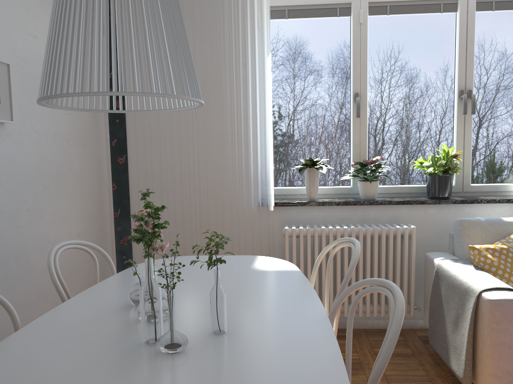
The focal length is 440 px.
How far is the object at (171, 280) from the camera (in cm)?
113.6
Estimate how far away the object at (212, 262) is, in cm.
126.4
